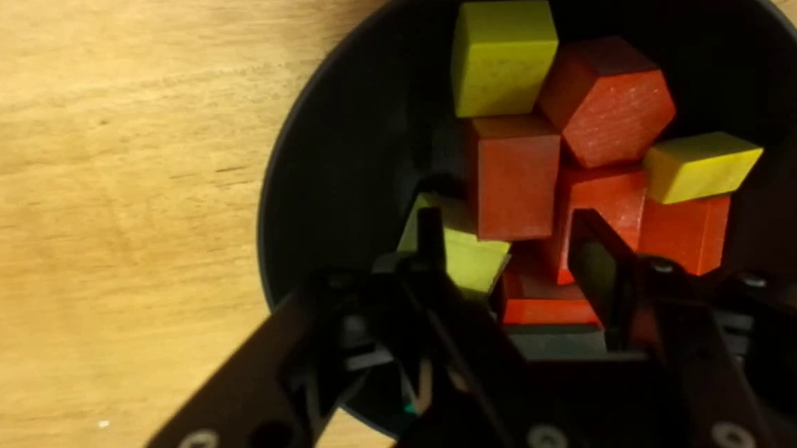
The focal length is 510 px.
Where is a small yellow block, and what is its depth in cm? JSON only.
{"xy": [705, 168], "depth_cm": 16.6}
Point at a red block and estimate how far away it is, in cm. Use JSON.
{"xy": [517, 186], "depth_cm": 16.9}
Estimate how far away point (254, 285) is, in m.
0.226
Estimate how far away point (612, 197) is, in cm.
17.6
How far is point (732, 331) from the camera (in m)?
0.117
